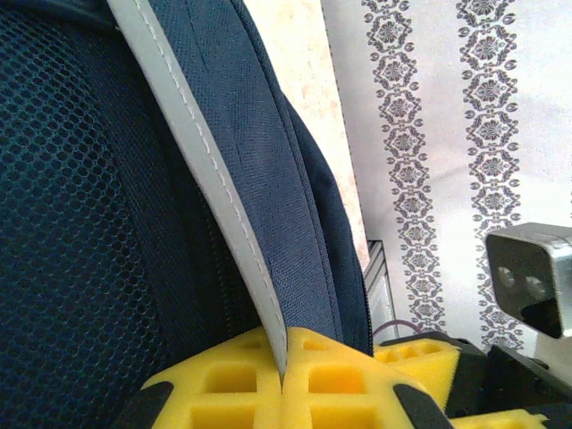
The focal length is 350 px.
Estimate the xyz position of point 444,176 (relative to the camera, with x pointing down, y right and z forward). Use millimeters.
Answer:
(-71, 283, 603)

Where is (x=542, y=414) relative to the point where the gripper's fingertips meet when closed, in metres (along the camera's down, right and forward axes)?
(0.037, 0.094, 0.032)

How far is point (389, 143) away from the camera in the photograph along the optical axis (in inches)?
24.67

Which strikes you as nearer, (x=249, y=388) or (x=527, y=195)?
(x=249, y=388)

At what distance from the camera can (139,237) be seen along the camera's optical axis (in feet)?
0.261

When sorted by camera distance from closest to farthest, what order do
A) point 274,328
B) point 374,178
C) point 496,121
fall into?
point 274,328 → point 496,121 → point 374,178

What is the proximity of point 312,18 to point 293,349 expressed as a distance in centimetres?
51.5

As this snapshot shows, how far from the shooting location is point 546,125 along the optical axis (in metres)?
0.503

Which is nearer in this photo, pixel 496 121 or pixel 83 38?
pixel 83 38

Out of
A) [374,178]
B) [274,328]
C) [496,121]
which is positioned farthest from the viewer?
[374,178]

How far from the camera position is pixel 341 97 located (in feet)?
2.077

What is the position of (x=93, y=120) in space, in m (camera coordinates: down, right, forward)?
(-0.021, -0.041, 0.076)

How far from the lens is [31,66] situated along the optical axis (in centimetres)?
7.2

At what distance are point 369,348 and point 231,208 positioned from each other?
5.12 inches

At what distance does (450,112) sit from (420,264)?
0.296 metres

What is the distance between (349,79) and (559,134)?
325 millimetres

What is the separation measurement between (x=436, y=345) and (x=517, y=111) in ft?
1.586

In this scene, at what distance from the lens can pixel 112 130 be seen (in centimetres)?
7.8

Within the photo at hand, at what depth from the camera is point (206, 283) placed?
85 millimetres

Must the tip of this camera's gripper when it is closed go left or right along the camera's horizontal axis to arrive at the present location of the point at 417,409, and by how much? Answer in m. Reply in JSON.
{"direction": "right", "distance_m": 0.021}

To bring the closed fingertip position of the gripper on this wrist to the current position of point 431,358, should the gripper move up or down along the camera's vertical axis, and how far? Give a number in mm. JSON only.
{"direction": "down", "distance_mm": 34}

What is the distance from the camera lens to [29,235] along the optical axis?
6.8 centimetres

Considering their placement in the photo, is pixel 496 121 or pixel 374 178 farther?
pixel 374 178

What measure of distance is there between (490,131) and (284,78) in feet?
1.127

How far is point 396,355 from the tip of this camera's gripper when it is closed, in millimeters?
109

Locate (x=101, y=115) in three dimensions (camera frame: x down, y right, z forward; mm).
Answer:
(-23, -40, 77)

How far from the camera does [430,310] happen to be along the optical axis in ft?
2.384
